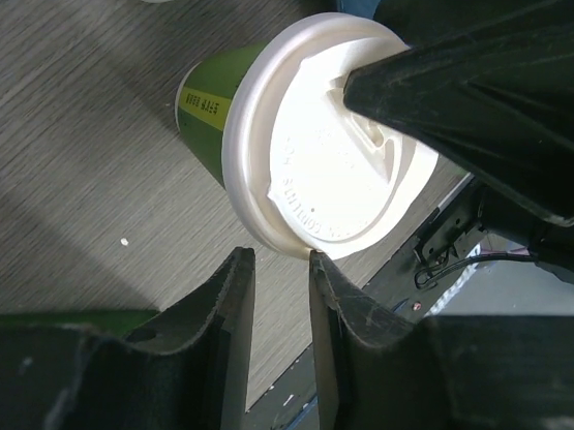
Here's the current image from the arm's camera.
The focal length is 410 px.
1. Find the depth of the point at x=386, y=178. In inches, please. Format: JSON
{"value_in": 6.2}
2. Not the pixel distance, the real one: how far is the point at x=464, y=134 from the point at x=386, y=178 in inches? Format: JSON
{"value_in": 1.5}
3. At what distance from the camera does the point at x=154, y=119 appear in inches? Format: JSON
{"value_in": 8.6}
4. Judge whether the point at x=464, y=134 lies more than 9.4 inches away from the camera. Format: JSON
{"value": false}
